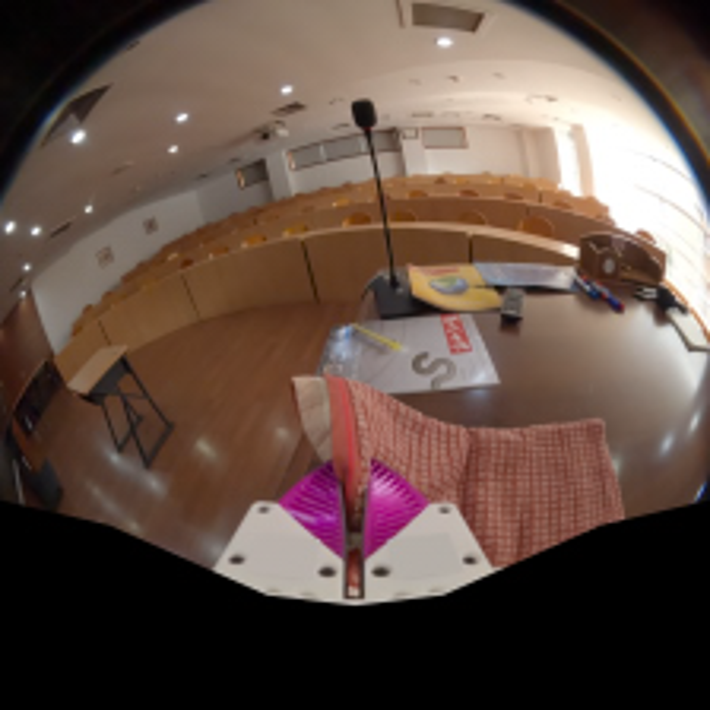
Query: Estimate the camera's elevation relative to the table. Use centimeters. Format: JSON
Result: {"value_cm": 28.5}
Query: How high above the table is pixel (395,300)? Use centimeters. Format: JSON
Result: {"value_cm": 1.6}
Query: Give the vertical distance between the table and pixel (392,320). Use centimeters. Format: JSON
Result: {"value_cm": 0.0}
